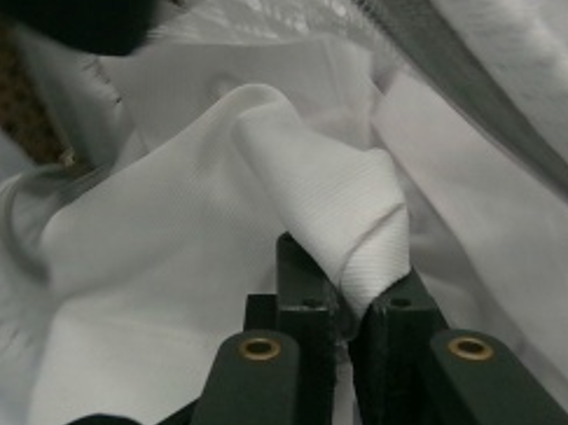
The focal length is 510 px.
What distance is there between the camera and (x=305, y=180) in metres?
0.109

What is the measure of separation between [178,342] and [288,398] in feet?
0.355

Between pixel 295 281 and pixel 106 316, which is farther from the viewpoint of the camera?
pixel 106 316

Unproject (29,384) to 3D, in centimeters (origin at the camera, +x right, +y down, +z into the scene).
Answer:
(-7.9, 5.3, 15.4)

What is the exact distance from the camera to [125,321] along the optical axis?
0.551ft

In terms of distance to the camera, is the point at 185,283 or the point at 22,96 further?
the point at 22,96

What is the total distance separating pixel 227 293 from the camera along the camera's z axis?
167 millimetres

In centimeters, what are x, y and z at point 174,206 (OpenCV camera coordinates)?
(-3.8, -0.2, 17.8)

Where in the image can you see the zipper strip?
(449, 61)

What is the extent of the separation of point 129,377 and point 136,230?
0.169ft

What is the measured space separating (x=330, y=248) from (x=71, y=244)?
4.72 inches

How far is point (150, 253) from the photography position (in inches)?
6.93

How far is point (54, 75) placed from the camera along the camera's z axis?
195 millimetres

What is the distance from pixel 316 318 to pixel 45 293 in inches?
5.27

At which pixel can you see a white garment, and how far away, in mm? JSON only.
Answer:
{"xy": [337, 206], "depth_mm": 100}

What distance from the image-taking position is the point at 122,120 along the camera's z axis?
0.682 ft

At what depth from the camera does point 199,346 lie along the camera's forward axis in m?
0.160

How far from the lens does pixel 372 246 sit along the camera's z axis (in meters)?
0.092
